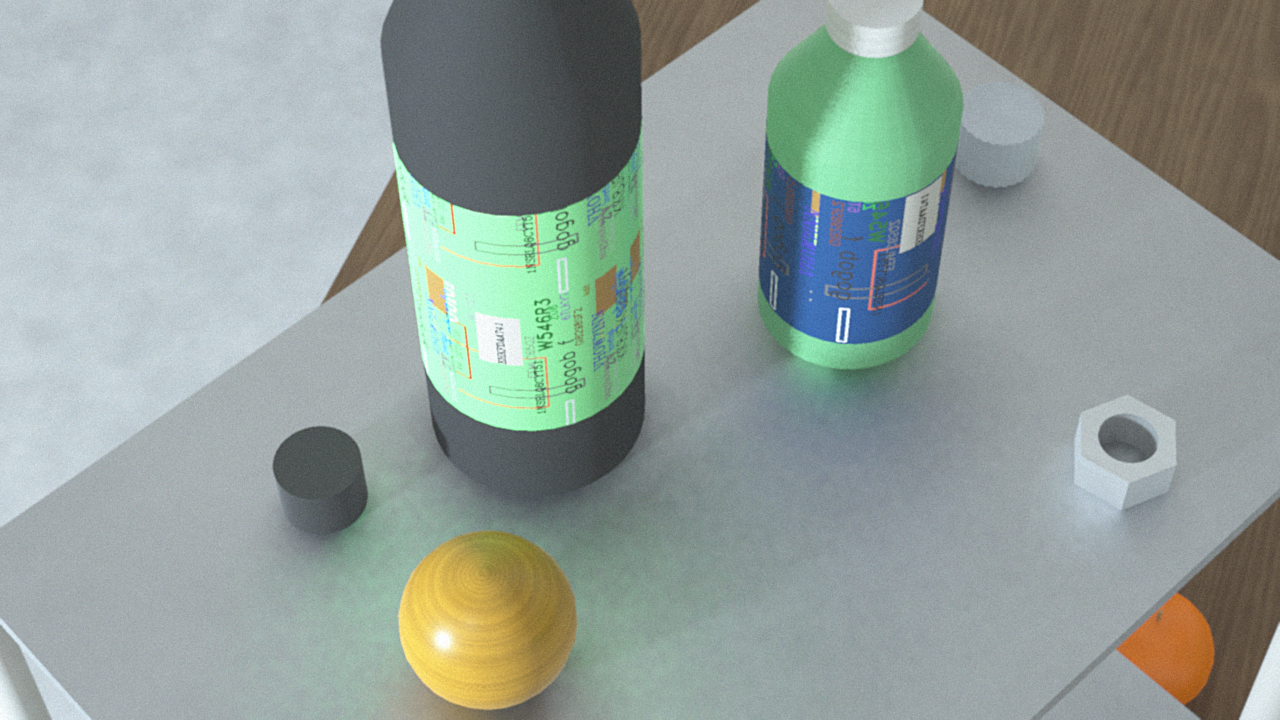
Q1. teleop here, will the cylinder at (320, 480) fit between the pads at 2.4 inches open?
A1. Yes

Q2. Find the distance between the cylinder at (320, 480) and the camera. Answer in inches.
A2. 31.1 inches

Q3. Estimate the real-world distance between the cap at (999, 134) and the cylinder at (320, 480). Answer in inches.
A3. 11.2 inches

